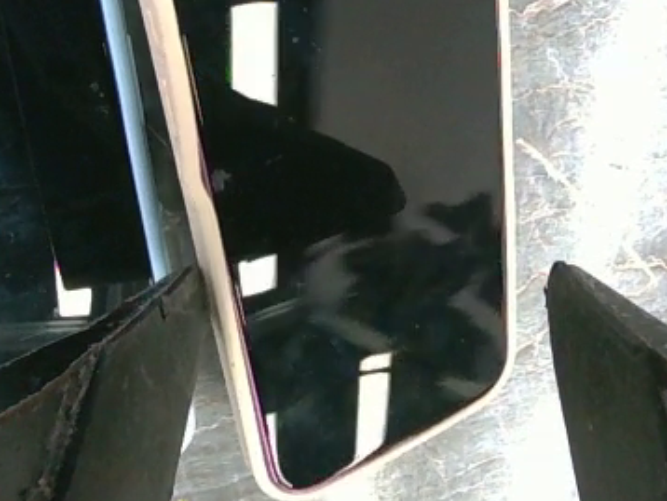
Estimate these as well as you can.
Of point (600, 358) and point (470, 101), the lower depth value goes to point (600, 358).
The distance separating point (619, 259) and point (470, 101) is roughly 0.08 metres.
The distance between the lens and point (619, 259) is 0.20 metres.
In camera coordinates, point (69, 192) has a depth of 0.15 metres.
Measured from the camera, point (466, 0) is 0.15 metres away.
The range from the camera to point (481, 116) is 0.16 metres.
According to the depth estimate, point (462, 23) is 0.15 metres from the camera.
